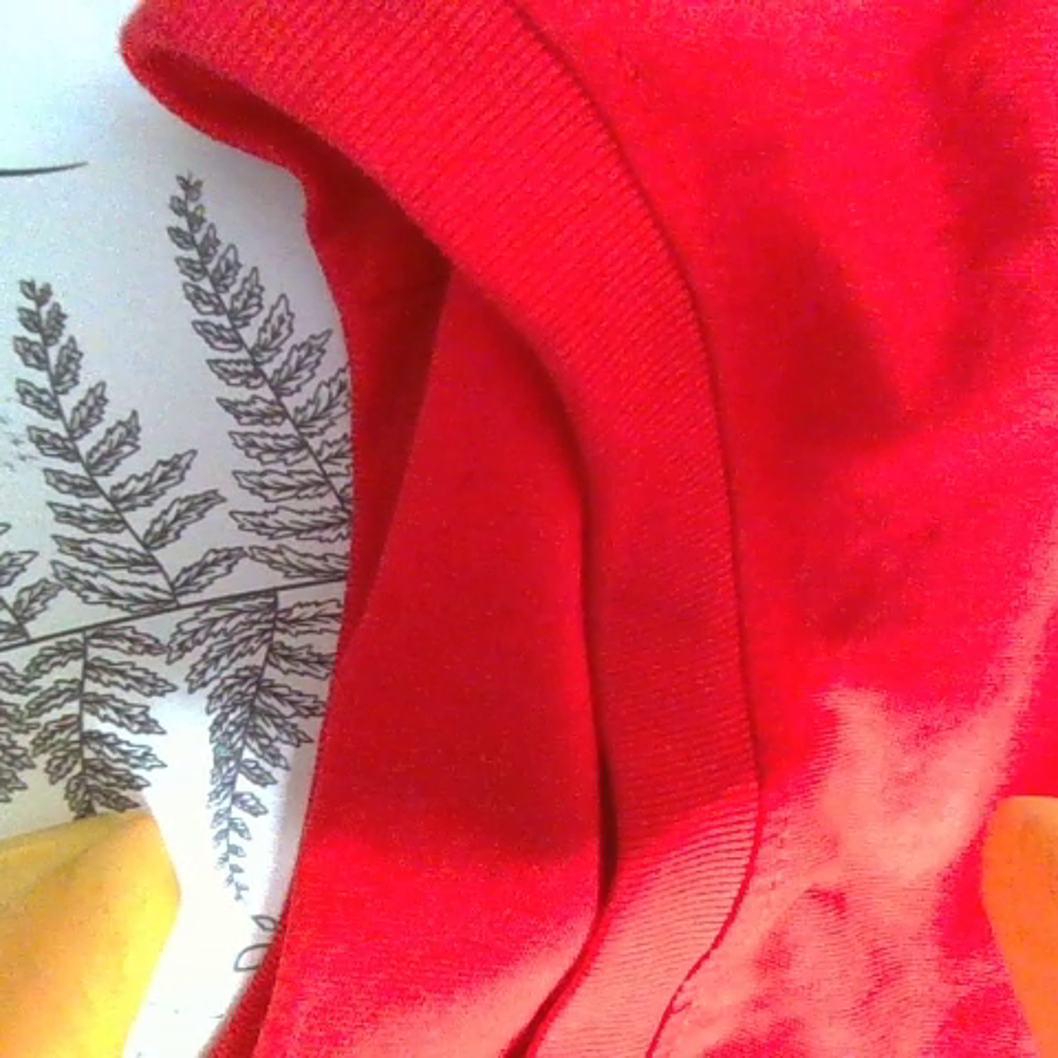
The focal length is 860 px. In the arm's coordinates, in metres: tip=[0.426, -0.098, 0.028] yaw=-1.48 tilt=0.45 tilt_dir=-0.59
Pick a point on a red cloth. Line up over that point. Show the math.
Red cloth: pixel (774, 318)
Where the gripper would land: (568, 841)
Error right in the image ≈ 0.023 m
Error up in the image ≈ 0.057 m
Image right, in the arm's axes = (cos(yaw), sin(yaw)) = (cos(-1.48), sin(-1.48)) = (0.091, -0.996)
Image up, in the arm's axes = (-sin(yaw), cos(yaw)) = (0.996, 0.091)
Move = error right × image right + error up × image up = 0.023 × (0.091, -0.996) + 0.057 × (0.996, 0.091) = (0.059, -0.018) m
New position = tip + move = (0.426, -0.098) + (0.059, -0.018) = (0.485, -0.116) m
Length of the move = √(0.059² + (-0.018)²) = 0.062 m
Lined up already (within 0.02 m)? 0.062 ≥ 0.02, so no
